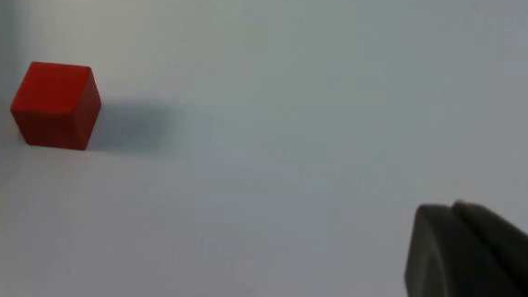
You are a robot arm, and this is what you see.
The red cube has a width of 7.2 cm.
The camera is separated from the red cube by 42.0 cm.
